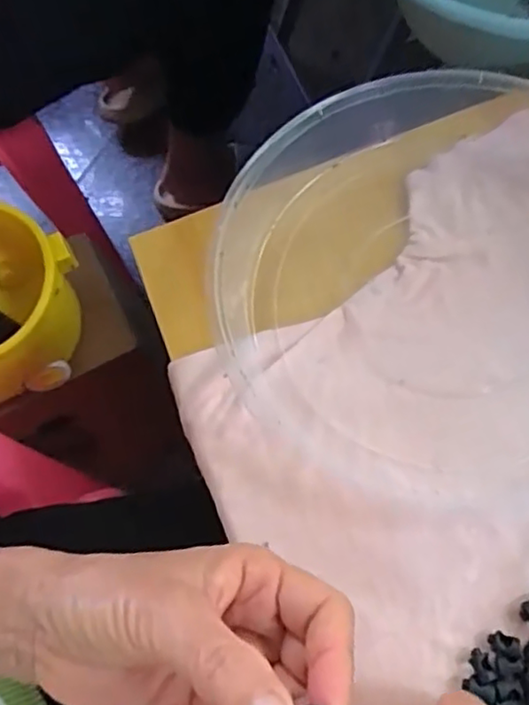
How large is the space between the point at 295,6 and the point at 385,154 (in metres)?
0.917

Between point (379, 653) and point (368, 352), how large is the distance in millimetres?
137

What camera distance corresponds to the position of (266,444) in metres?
0.301

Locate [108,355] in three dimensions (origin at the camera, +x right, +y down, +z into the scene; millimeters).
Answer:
(-147, 3, 621)

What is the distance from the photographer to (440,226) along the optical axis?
1.087 feet

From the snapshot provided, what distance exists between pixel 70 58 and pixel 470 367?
592 mm

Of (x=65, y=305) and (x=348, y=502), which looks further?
(x=65, y=305)

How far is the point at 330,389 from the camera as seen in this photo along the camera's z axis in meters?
0.304

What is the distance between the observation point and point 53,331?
56.5cm

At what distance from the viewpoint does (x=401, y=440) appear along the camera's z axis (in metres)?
0.288

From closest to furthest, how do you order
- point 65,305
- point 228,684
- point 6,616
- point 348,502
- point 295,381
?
point 228,684, point 6,616, point 348,502, point 295,381, point 65,305

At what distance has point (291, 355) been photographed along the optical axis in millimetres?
314

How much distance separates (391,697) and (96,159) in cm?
102.8

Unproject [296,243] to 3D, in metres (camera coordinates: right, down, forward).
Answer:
(0.020, -0.061, 0.342)

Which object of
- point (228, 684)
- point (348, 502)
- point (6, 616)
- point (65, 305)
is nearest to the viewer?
point (228, 684)

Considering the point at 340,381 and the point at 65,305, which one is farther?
the point at 65,305

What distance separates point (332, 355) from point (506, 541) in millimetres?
120

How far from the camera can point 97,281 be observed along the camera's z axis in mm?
634

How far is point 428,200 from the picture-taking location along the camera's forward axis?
337mm

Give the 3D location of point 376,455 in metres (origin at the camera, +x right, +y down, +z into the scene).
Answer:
(0.054, 0.049, 0.286)

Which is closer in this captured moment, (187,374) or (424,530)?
(424,530)

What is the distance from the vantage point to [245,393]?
0.311 meters

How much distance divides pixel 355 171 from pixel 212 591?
9.49 inches
